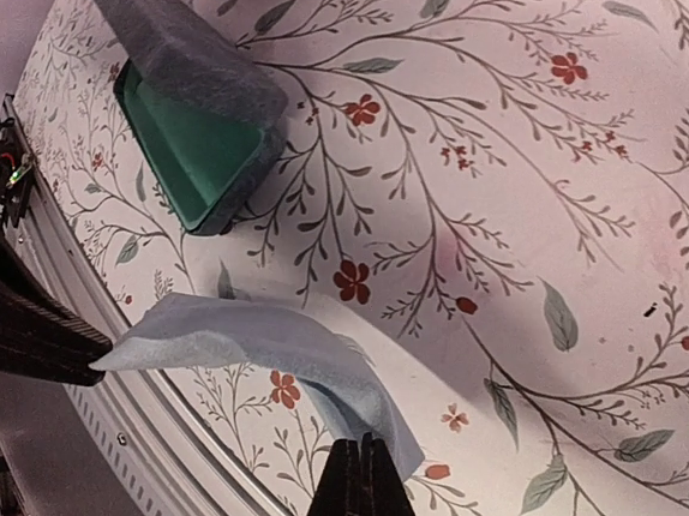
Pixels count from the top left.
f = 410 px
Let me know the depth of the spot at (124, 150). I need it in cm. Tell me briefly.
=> Roughly 26.0 centimeters.
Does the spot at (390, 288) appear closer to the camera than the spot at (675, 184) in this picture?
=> no
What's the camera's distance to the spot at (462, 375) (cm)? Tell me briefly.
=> Looks like 14.7 centimeters.
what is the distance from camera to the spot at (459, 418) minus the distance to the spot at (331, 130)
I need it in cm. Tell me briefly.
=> That's about -3.0 centimeters.
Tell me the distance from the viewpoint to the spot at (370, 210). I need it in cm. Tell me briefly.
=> Roughly 16.7 centimeters.
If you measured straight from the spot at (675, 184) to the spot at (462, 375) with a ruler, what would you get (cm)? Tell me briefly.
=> 10.7 centimeters
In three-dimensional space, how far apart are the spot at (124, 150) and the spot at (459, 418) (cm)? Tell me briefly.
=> I get 27.1 centimeters.
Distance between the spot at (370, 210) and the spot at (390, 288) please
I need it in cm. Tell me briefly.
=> I'd say 3.3 centimeters.
